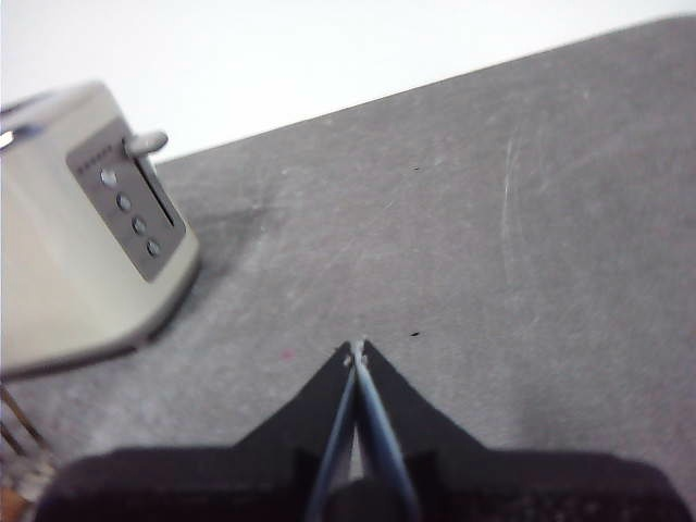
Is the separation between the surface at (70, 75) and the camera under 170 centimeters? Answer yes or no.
Yes
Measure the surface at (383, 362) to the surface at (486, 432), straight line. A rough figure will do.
About 15 centimeters
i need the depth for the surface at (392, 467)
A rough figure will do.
About 8 centimeters
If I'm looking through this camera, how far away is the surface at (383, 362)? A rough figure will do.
About 11 centimeters
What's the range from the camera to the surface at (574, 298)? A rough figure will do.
About 29 centimeters
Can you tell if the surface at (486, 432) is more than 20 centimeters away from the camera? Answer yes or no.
Yes
